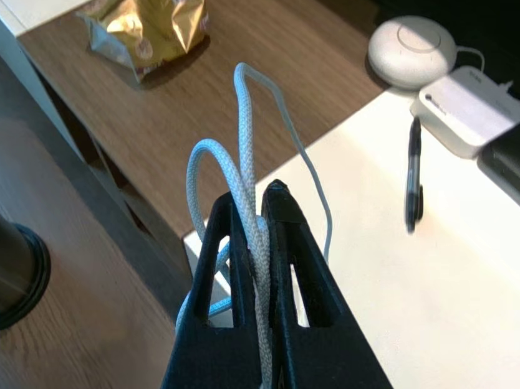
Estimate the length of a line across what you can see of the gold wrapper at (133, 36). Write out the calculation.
True size ≈ 13.9 cm
Edge pixels: (89, 36), (204, 36)
Size in the image = 204 - 89 = 115 px
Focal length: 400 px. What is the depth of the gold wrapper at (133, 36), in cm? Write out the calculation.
Depth = focal length × true size / size in the image = 400 × 13.9 / 115 = 48.3 cm
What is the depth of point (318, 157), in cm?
44.5
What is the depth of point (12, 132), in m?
0.977
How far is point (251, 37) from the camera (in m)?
0.524
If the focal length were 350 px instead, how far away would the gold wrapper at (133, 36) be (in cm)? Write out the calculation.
Depth = focal length × true size / size in the image = 350 × 13.9 / 115 = 42.3 cm
